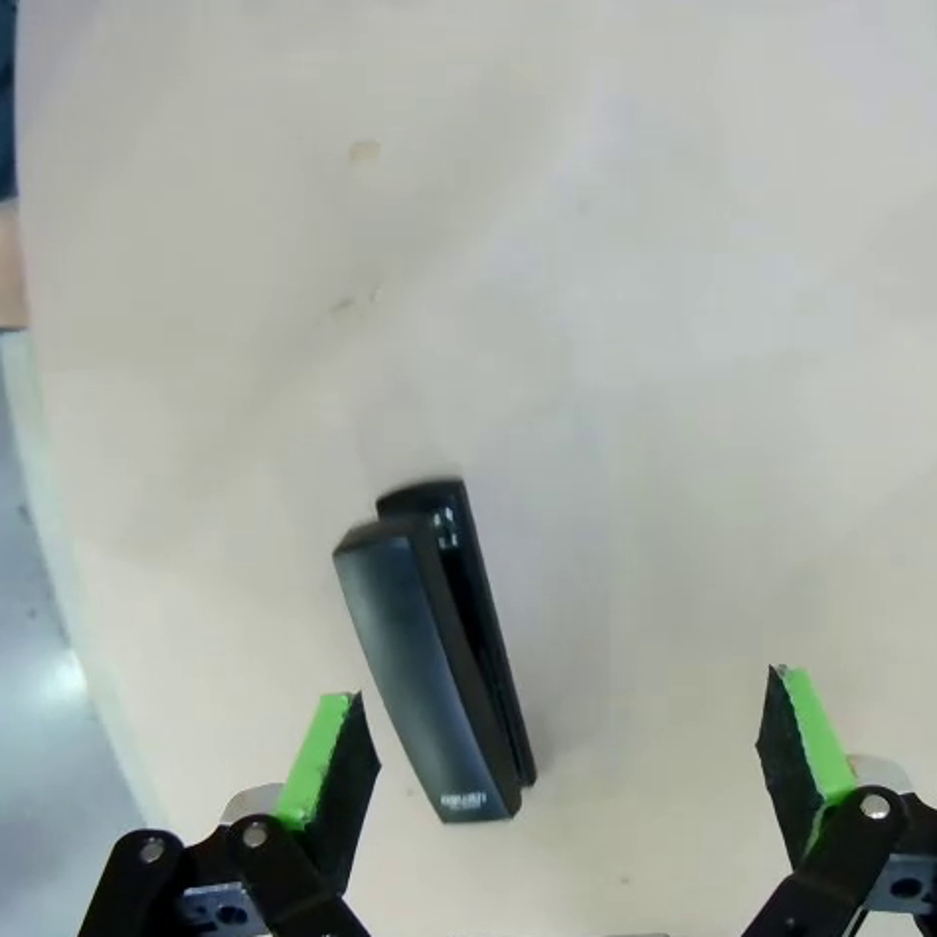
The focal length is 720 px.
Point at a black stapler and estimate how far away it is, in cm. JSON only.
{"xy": [412, 564], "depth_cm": 20.6}
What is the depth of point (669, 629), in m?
0.244
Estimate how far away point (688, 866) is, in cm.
25.6
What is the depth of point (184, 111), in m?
0.254
